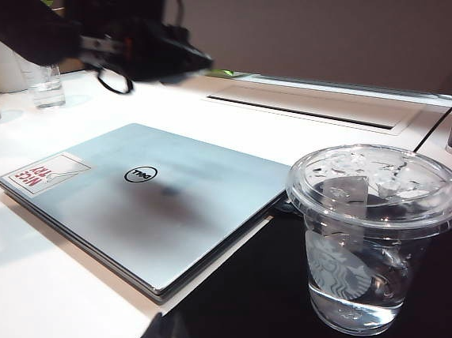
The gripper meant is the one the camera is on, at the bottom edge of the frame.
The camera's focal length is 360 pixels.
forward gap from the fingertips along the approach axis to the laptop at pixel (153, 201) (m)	0.259
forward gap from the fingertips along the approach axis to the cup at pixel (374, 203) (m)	0.110
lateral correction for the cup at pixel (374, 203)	right
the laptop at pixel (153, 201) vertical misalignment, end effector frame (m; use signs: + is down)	0.133
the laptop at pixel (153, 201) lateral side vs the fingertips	left
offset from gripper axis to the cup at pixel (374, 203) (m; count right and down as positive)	0.103, 0.033
